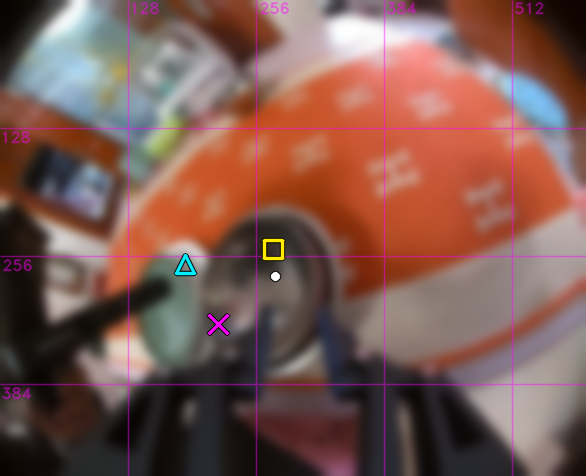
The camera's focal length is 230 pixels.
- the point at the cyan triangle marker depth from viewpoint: 0.317 metres
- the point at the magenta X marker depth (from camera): 0.188 metres
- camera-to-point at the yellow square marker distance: 0.192 metres
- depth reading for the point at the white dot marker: 0.207 metres
